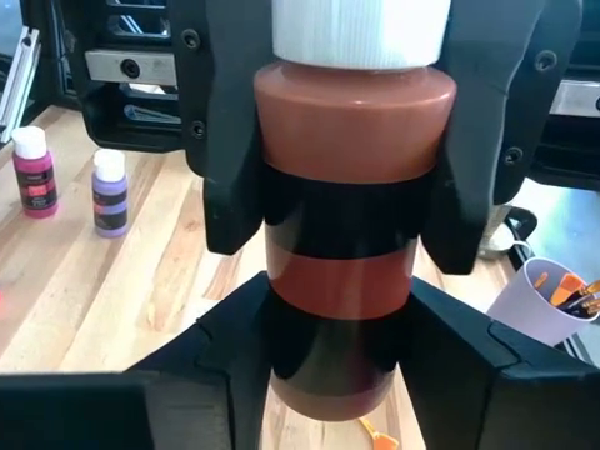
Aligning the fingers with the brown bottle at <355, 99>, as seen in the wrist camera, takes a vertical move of 0.051 m up.
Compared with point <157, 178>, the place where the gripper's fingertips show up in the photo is lower.
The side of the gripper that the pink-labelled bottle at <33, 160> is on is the left.
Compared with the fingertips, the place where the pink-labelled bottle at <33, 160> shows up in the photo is higher.
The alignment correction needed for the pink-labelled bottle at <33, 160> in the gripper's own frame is 0.276 m left and 0.028 m down.
